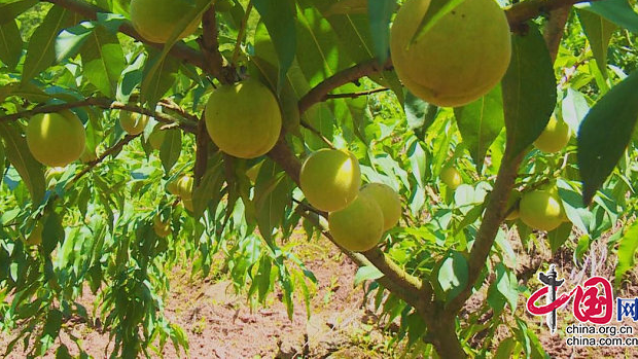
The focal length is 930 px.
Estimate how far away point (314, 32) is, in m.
0.813
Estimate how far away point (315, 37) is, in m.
0.814
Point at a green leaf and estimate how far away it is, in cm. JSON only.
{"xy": [182, 24], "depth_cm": 68.7}
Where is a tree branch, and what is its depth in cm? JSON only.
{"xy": [68, 106], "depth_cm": 96.0}
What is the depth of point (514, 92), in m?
0.666
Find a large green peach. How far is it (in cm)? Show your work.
Pixel: (451, 48)
Edges: (392, 52), (510, 45)
Span in pixels = √((510 − 392)² + (52 − 45)²) = 118 px
True span ≈ 7.8 cm
Distance = focal length × true span / span in pixels = 930 × 7.8 / 118 = 61.5 cm
